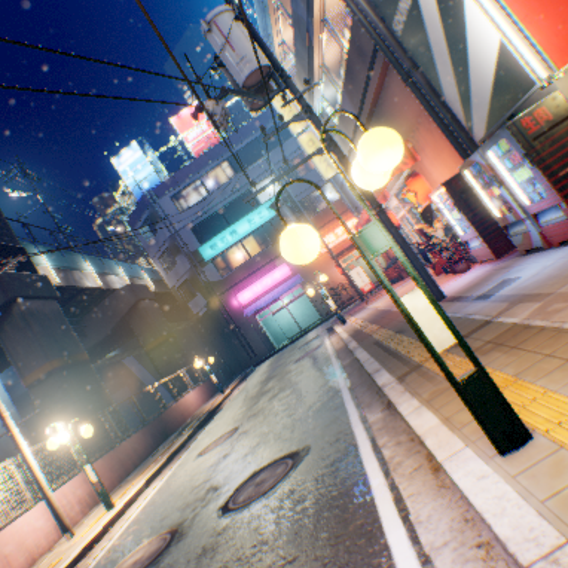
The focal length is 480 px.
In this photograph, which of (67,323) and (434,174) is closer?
(434,174)

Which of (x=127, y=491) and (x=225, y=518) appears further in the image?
(x=127, y=491)

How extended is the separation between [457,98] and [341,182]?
15667 millimetres

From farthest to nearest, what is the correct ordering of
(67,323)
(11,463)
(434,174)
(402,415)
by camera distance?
(67,323)
(434,174)
(11,463)
(402,415)

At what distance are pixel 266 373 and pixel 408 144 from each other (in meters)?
13.2

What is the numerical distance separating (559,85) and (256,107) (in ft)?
21.8

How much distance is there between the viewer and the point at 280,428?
9132mm

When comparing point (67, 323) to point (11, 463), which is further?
point (67, 323)

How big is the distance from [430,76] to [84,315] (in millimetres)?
29189

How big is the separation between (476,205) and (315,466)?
7.29 meters

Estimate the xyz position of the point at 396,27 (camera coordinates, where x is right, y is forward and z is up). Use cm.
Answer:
(225, 964, 522)

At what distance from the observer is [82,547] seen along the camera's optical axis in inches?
347

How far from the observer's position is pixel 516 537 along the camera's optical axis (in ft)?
7.79

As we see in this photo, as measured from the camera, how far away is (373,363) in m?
8.33

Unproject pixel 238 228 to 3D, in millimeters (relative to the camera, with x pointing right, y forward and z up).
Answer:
(-3570, 36150, 4316)

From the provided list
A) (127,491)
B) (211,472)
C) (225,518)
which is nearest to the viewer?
(225,518)

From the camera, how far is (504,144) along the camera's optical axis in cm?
781

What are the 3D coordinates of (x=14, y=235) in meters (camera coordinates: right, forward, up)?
(-12.45, 21.06, 2.24)

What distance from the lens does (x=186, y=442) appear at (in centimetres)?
1588

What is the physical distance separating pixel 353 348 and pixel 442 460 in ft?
26.2

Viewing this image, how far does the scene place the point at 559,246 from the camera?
811 cm

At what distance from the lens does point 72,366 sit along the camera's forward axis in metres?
19.2

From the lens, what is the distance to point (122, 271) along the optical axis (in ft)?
112
